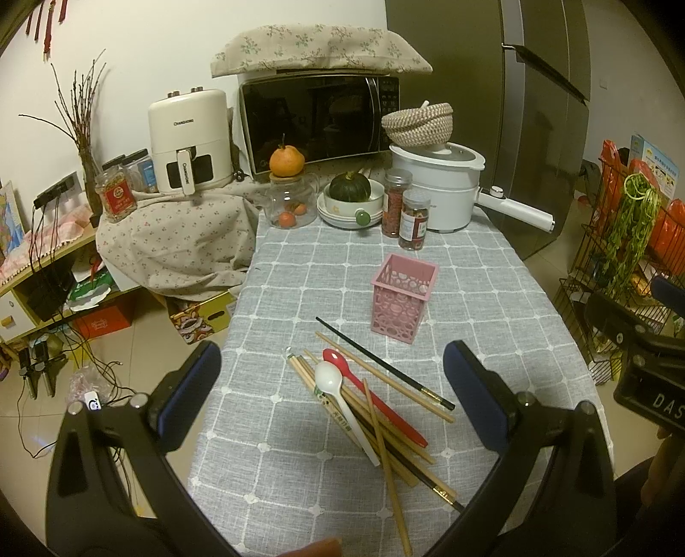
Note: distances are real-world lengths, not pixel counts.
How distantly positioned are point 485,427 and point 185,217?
0.712 m

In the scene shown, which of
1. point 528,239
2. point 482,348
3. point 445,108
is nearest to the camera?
point 482,348

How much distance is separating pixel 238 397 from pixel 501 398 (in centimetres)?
32.1

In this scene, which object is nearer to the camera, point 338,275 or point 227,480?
point 227,480

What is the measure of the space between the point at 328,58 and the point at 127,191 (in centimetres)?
64.4

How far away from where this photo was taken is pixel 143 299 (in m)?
0.894

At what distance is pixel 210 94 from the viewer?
0.510 meters

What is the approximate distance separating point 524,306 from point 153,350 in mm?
1024

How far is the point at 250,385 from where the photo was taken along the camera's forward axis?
31.7 cm

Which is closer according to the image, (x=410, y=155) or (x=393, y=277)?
(x=393, y=277)

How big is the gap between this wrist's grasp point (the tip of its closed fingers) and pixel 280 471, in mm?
219

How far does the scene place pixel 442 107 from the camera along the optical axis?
0.449 m

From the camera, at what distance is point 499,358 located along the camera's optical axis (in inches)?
12.38

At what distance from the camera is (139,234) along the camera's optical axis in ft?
1.838

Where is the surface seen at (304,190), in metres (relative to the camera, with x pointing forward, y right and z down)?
(0.605, -0.064, -0.188)

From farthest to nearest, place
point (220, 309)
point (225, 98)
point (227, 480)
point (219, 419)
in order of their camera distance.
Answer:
1. point (220, 309)
2. point (225, 98)
3. point (219, 419)
4. point (227, 480)

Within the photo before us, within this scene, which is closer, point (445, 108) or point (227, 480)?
point (227, 480)

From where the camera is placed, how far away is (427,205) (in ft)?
1.548

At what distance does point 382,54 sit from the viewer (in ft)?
1.686

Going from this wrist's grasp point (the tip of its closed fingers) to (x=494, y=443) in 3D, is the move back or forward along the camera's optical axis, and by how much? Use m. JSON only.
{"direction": "back", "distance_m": 0.072}

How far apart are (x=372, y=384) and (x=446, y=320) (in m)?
0.164

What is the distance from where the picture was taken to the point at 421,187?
20.31 inches

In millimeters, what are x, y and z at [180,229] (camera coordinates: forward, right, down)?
(602, -394, -105)

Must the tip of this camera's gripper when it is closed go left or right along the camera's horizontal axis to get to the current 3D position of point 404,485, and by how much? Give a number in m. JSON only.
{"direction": "right", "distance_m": 0.079}

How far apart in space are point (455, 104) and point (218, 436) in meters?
0.978

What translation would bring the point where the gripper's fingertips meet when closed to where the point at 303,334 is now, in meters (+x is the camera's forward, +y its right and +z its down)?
(0.256, -0.042, 0.063)

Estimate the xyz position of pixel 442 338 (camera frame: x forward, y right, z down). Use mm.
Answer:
(360, 167, 104)
